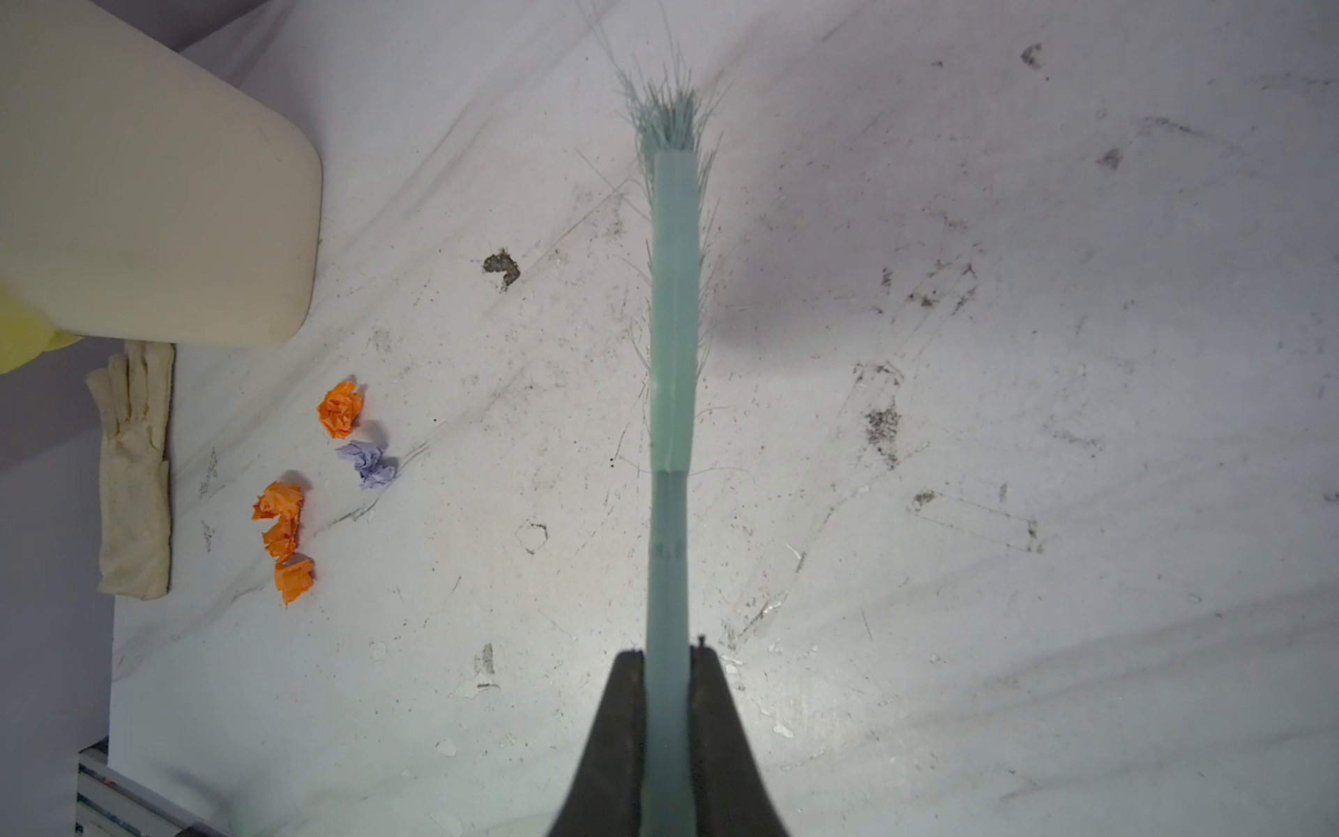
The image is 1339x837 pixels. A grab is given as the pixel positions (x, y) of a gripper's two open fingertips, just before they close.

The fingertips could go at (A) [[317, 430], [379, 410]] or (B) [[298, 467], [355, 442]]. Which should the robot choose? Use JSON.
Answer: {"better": "A", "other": "slips"}

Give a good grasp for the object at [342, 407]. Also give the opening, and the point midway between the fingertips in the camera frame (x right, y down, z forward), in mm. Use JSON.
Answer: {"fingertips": [[340, 377], [351, 448]], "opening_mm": 55, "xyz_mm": [-248, 6, 369]}

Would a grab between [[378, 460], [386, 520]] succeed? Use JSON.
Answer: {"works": false, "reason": "finger_hits_object"}

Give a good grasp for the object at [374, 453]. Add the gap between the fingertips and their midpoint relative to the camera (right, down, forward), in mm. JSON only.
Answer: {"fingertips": [[353, 467], [398, 453]], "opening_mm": 50, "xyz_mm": [-213, 39, 350]}

